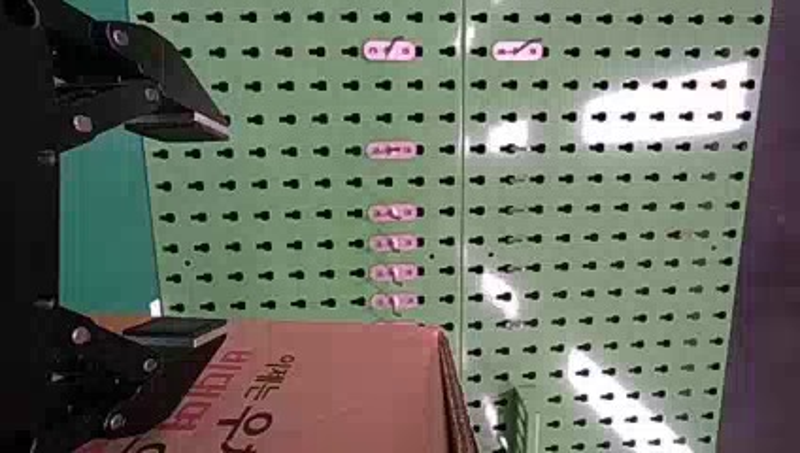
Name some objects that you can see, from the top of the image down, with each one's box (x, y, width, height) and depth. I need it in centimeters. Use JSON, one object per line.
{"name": "green pegboard", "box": [132, 0, 638, 453], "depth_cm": 66.3}
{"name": "pink hook plate", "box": [362, 38, 55, 24], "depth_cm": 61.2}
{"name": "pink hook plate", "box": [492, 40, 51, 20], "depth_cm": 62.0}
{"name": "pink hook plate", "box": [366, 142, 51, 18], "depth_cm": 63.8}
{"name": "pink hook plate", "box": [368, 204, 53, 19], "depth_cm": 65.9}
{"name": "pink hook plate", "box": [370, 234, 49, 19], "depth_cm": 67.0}
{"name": "pink hook plate", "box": [370, 264, 51, 19], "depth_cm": 67.9}
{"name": "pink hook plate", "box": [372, 294, 49, 17], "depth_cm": 69.0}

